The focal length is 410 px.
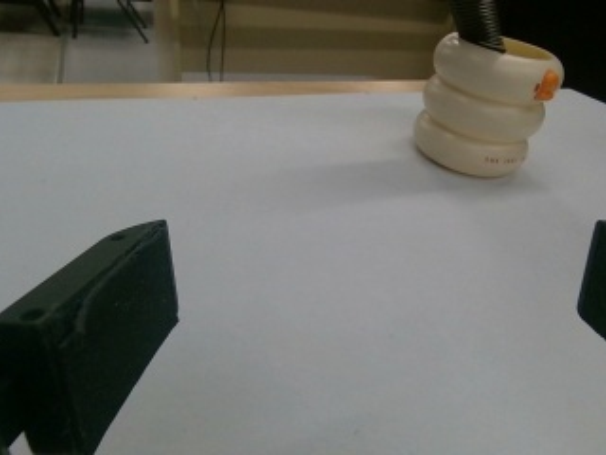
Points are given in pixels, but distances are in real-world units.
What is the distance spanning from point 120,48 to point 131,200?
3.041m

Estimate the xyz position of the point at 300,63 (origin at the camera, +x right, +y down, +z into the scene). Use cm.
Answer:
(-0.9, -66.1, 166.2)

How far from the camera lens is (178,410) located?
0.162 meters

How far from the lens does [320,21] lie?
1590 millimetres

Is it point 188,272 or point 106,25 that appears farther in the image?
point 106,25

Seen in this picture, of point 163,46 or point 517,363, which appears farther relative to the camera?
point 163,46

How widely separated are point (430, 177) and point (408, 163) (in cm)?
2.5

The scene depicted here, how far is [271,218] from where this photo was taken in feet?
0.881

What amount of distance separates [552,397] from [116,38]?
3.474 metres

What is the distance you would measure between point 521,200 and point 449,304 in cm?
15.9

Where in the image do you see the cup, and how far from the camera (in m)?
(485, 107), 0.309 m

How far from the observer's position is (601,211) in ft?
1.078

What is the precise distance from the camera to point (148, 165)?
0.304 m

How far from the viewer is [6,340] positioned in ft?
0.188

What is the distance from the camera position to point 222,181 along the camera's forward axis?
0.298 m

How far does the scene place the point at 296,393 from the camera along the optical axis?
0.563 ft

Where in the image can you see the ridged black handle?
(474, 21)

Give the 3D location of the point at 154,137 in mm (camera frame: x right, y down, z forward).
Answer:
(-118, -72, 338)
